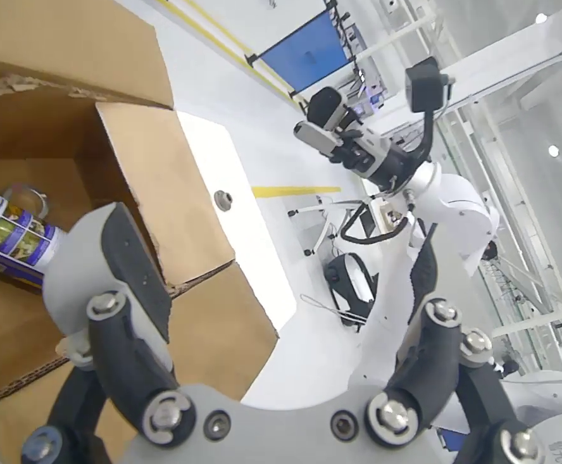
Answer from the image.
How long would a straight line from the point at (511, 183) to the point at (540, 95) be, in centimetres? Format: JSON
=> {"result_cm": 188.2}
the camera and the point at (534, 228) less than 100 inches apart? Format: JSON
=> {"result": false}
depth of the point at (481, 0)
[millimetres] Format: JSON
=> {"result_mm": 5555}
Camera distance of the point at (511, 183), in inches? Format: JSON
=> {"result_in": 232.5}
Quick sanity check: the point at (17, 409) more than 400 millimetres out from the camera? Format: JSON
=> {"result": false}
